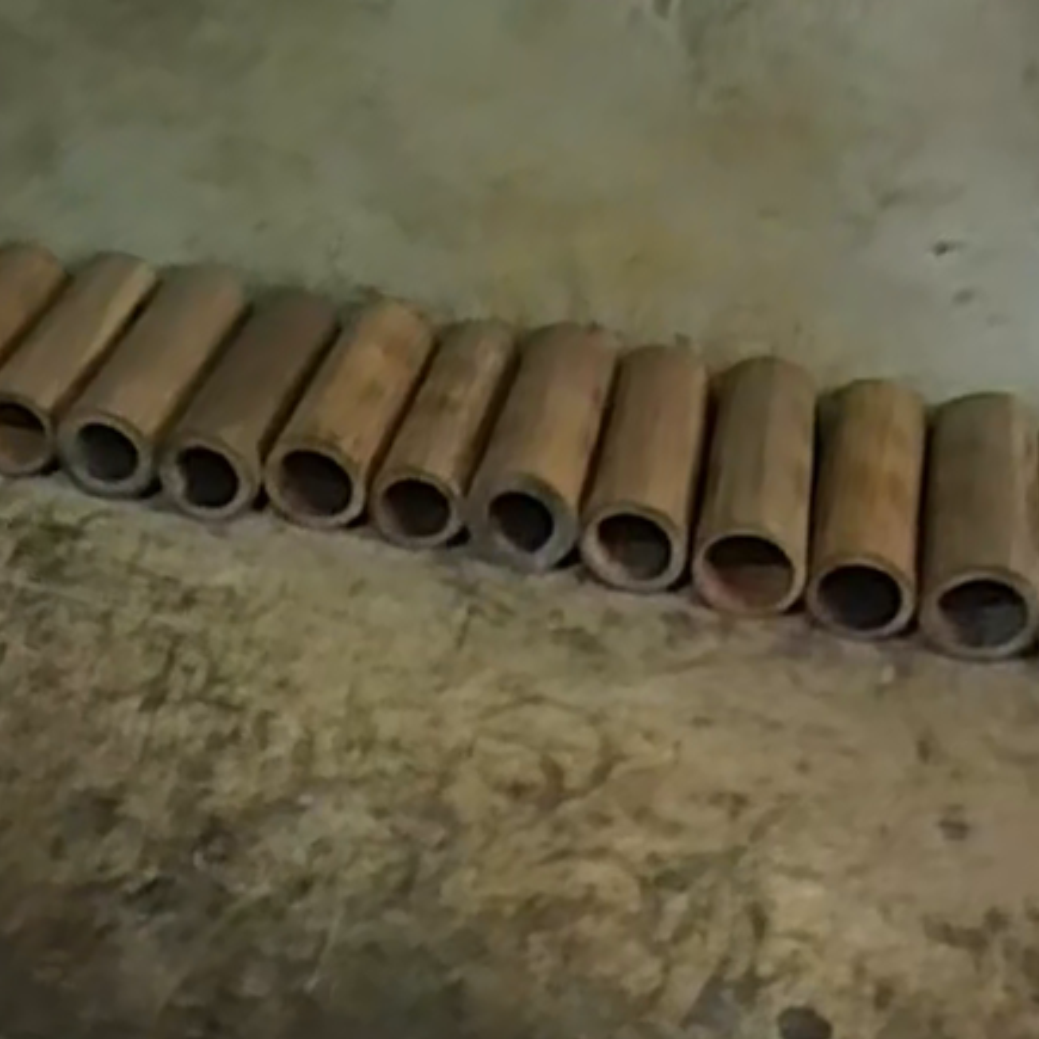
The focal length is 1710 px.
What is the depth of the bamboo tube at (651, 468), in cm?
92.5
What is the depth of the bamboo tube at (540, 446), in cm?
93.4
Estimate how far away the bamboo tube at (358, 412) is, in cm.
94.9
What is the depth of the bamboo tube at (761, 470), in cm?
91.5
